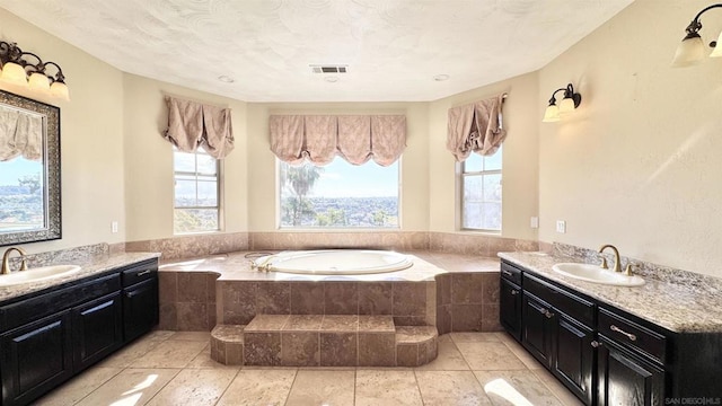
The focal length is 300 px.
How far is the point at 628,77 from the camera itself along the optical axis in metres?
2.05

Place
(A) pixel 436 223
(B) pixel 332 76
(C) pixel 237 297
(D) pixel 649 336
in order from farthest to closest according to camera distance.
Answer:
(A) pixel 436 223 > (B) pixel 332 76 > (C) pixel 237 297 > (D) pixel 649 336

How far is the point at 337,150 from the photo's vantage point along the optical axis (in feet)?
12.9

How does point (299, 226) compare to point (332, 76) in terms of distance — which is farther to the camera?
point (299, 226)

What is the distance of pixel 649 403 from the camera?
136cm

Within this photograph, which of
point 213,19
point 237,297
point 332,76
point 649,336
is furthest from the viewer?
point 332,76

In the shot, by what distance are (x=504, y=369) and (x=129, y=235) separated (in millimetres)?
3753

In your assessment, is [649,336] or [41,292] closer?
[649,336]

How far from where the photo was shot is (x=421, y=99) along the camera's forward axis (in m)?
3.90

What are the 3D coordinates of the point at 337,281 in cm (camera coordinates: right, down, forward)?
(-20, 68, 259)

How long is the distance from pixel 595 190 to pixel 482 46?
149cm

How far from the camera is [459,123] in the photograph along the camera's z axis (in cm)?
360

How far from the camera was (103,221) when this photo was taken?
2.86 meters

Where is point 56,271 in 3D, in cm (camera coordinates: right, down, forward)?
(-225, 51, 220)

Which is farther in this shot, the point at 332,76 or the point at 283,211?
the point at 283,211

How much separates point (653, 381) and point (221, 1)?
316 centimetres

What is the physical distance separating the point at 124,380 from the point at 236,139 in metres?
2.75

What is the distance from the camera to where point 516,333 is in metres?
2.54

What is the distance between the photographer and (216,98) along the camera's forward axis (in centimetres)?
371

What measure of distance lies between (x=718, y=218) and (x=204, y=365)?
340 cm

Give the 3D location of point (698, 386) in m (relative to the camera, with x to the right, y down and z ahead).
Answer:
(1.47, 0.80, 1.29)

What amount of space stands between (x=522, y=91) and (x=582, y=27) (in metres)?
0.90

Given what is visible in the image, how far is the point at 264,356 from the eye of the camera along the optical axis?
2.30 m
